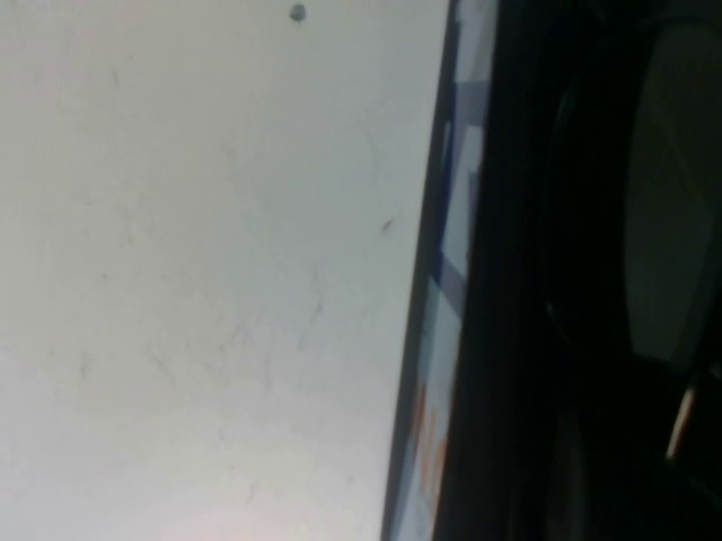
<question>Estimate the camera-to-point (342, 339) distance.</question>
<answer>It's roughly 151mm from the lens.</answer>
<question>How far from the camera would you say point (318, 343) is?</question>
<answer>Looks like 151mm.</answer>
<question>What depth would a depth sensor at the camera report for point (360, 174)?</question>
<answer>About 142mm.</answer>
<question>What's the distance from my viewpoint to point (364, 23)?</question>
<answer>Somewhere near 136mm.</answer>
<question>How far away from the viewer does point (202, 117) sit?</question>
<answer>Depth: 140mm.</answer>
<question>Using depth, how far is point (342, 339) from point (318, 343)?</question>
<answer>~5mm</answer>
